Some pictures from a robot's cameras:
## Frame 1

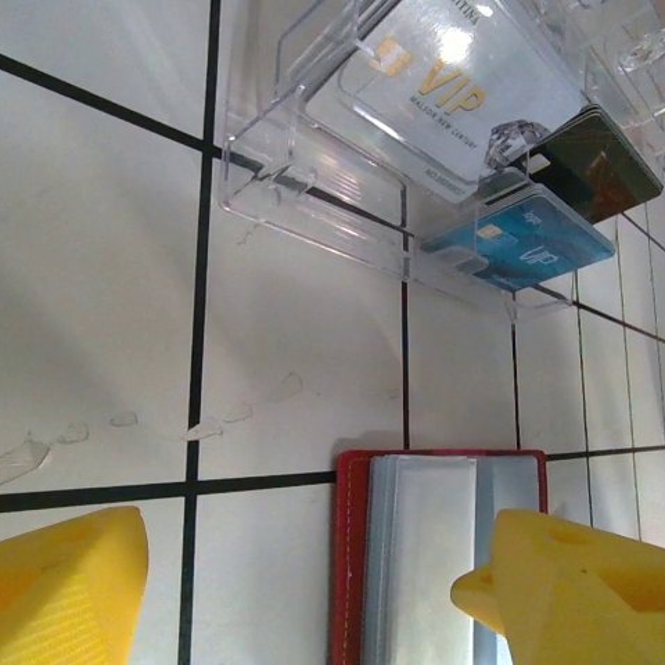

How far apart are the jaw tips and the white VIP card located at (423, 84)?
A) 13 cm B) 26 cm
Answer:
A
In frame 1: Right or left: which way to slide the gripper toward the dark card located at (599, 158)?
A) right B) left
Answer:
A
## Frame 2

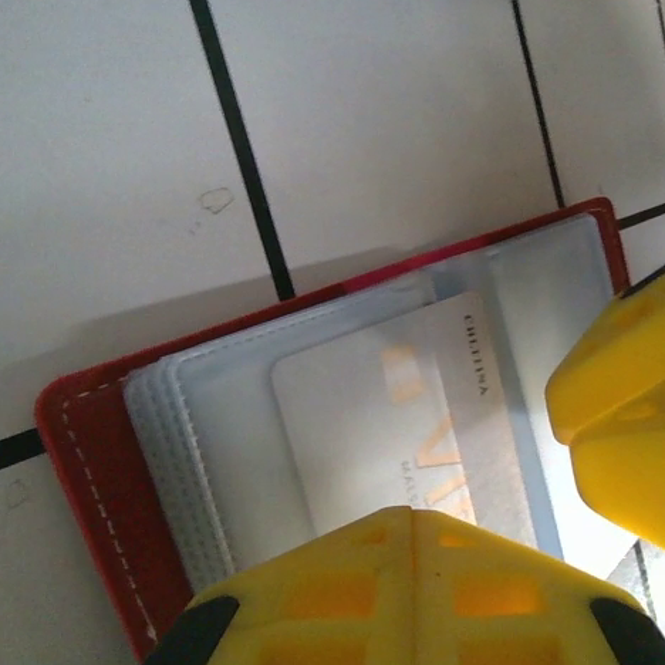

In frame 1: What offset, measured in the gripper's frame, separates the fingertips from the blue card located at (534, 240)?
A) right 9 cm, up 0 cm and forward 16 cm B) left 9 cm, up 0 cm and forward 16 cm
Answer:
A
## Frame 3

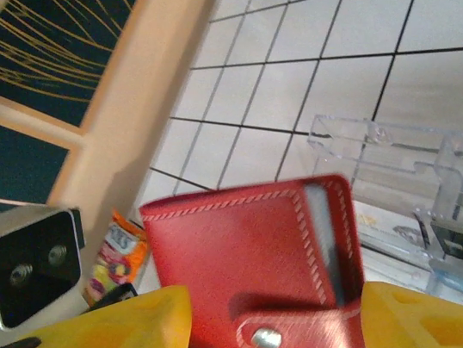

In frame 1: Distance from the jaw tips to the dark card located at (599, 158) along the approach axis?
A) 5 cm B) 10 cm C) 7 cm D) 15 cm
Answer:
D
